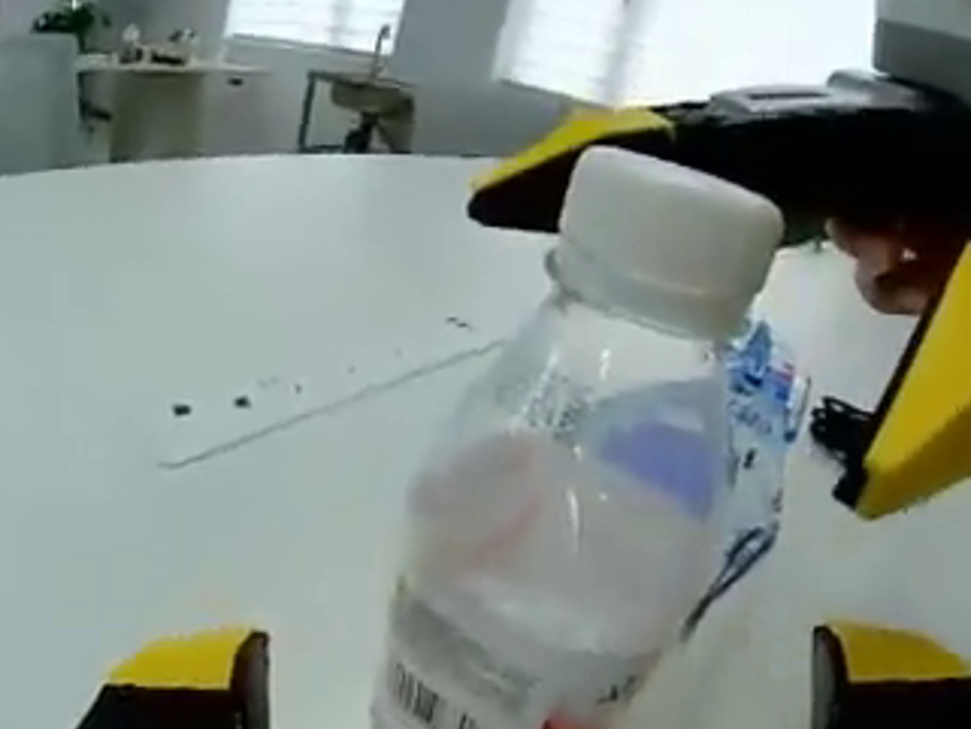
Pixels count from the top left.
Q1. Which direction in the image, down or up, should the long white strip be moved toward the white cap near (x=666, y=234)?
[A] down
[B] up
A1. [B] up

Q2. In the robot's view, is the white cap near (x=666, y=234) wider than 50 mm?
[A] Yes
[B] No
A2. [B] No

Q3. Toward the long white strip: does the white cap near (x=666, y=234) go closer to the camera or farther from the camera?
[A] farther
[B] closer
A3. [A] farther

Q4. Tell me: right or left, which way does the white cap near (x=666, y=234) have to move to be centred across the width of the photo?
[A] right
[B] left
A4. [B] left

Q5. For a robot that picked up the long white strip, which way would it carry it to reach the white cap near (x=666, y=234), left or right in the frame?
[A] right
[B] left
A5. [A] right

